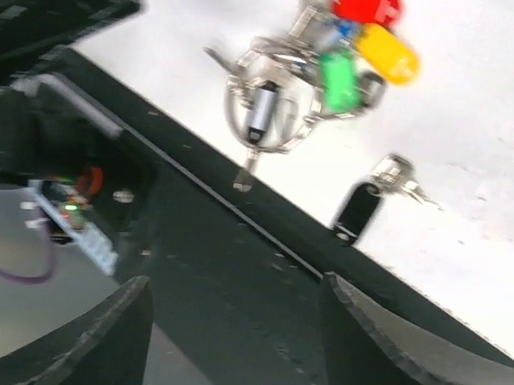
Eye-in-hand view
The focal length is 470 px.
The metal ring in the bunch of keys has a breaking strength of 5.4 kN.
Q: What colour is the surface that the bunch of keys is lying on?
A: The surface is white or very pale.
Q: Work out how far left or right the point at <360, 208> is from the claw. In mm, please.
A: About 84mm right.
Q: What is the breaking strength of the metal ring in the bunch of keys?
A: The metal ring's breaking strength is 5.4 kN.
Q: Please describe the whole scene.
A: The camera looks down at a pale surface with a dark edge running diagonally across the view. Near the top is a jumble of metal rings and keys, some with bright covers, and a separate small item lies to the right. Dark gripper fingers show at the bottom, and some blurry clutter is visible lower down on the left.
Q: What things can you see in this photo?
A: I can see a bunch of keys and rings with colourful covers, a separate small black item with metal parts, a pale surface with a dark edge, and dark gripper fingers.
